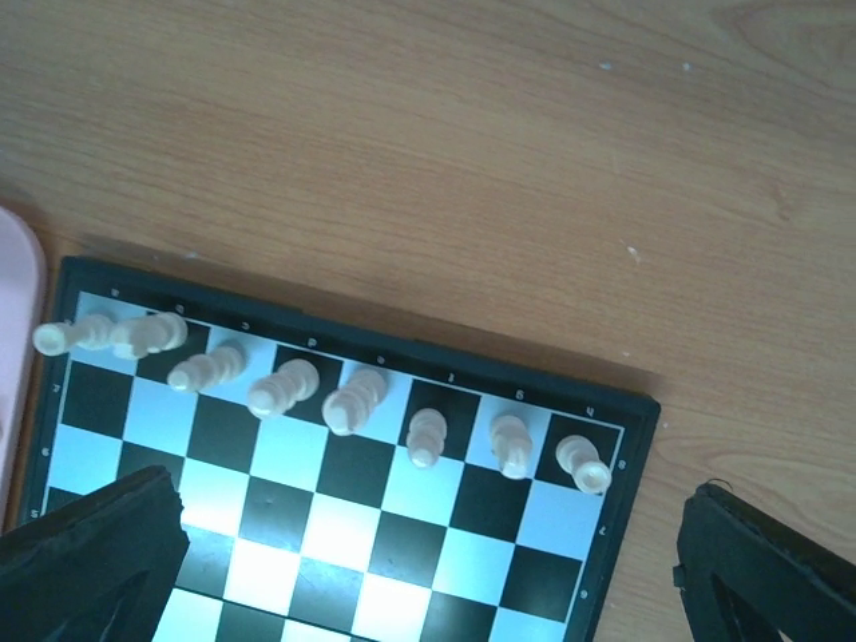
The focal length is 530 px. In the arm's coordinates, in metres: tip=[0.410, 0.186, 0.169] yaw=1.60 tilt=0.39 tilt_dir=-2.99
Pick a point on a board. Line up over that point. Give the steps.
Board: at (325, 538)
Spot straight below the gripper: (452, 378)
Gap right in the image ≈ -0.058 m
Gap up in the image ≈ -0.076 m
Image right, in the arm's axes = (cos(yaw), sin(yaw)) = (cos(1.60), sin(1.60)) = (-0.029, 1.000)
Image up, in the arm's axes = (-sin(yaw), cos(yaw)) = (-1.000, -0.029)
Move = gap right * image right + gap up * image up = -0.058 * (-0.029, 1.000) + (-0.076) * (-1.000, -0.029) = (0.078, -0.056) m
New position = tip + move = (0.410, 0.186) + (0.078, -0.056) = (0.488, 0.130) m
Distance to move = sqrt(0.078^2 + (-0.056)^2) = 0.096 m
Lined up already (within 0.02 m)? 0.096 >= 0.02, so no
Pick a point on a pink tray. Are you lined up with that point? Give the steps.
Pink tray: at (22, 260)
Spot straight below the gripper: (452, 378)
Gap right in the image ≈ -0.213 m
Gap up in the image ≈ 0.053 m
Image right, in the arm's axes = (cos(yaw), sin(yaw)) = (cos(1.60), sin(1.60)) = (-0.029, 1.000)
Image up, in the arm's axes = (-sin(yaw), cos(yaw)) = (-1.000, -0.029)
Move = gap right * image right + gap up * image up = -0.213 * (-0.029, 1.000) + 0.053 * (-1.000, -0.029) = (-0.047, -0.215) m
New position = tip + move = (0.410, 0.186) + (-0.047, -0.215) = (0.363, -0.029) m
Distance to move = sqrt((-0.047)^2 + (-0.215)^2) = 0.220 m
Lined up (within 0.02 m)? 0.220 >= 0.02, so no
